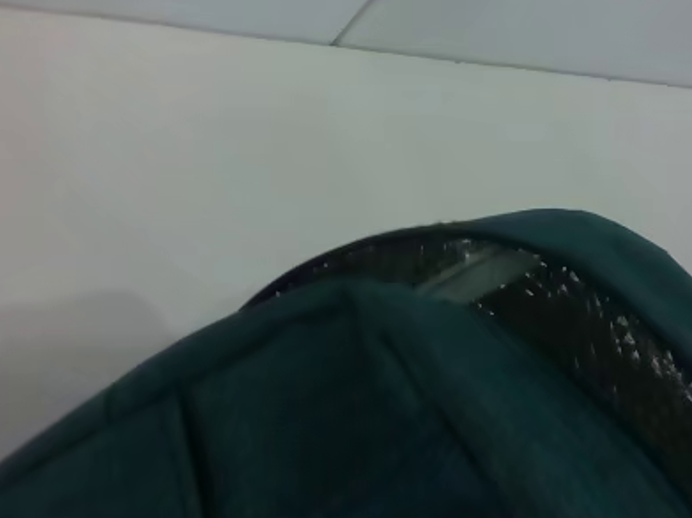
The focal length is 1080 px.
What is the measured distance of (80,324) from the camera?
0.376 meters

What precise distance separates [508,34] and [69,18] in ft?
0.796

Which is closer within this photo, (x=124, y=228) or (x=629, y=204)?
(x=124, y=228)

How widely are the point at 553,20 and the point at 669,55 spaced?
0.125 metres

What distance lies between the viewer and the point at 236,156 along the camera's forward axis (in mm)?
458

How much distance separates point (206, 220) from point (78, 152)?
55 mm

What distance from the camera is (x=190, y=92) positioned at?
462 millimetres

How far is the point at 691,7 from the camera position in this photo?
616 mm

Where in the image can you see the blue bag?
[402, 492]

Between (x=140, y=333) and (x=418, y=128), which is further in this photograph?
(x=418, y=128)

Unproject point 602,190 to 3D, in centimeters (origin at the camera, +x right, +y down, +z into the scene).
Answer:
(14.5, -3.9, 60.4)

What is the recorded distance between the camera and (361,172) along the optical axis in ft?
1.634

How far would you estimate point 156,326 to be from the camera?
1.290 ft

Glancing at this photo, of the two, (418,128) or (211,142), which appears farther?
(418,128)

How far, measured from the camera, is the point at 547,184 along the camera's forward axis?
0.576 metres

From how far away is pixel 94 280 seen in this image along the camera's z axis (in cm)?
38.9

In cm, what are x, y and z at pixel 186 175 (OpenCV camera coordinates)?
(-6.4, -3.4, 43.7)

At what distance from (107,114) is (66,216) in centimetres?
5.5
